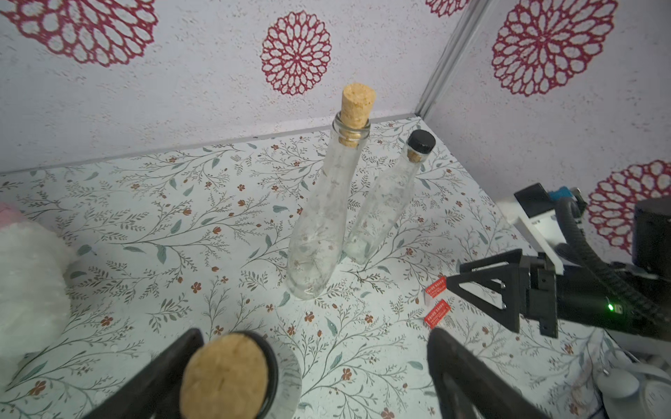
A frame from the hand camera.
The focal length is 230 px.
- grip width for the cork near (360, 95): 2cm
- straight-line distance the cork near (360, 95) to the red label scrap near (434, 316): 41cm
